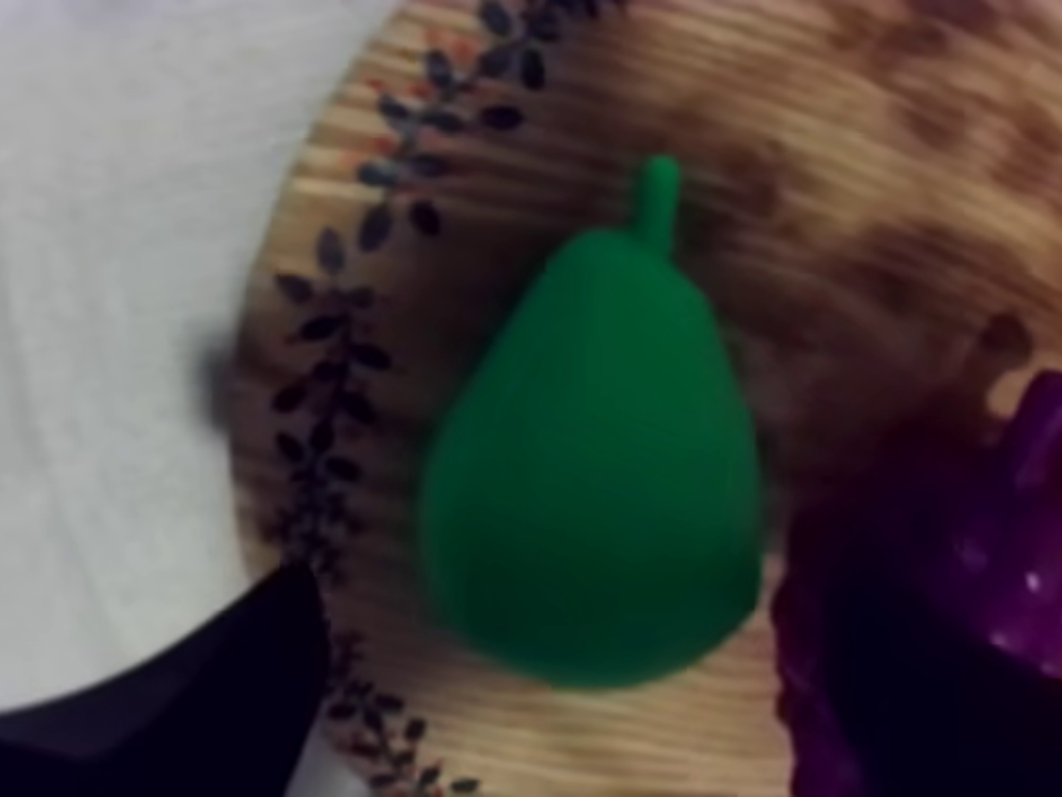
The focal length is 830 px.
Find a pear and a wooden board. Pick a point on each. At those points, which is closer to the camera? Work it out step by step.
Pear: at (596, 477), depth ≈ 12.5 cm
Wooden board: at (933, 189), depth ≈ 15.8 cm
Depths: 12.5 < 15.8
Answer: pear
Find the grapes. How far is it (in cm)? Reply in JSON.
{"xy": [1018, 554], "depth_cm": 13.6}
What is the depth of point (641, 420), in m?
0.125
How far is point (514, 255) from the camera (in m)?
0.153
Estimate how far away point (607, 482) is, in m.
0.125
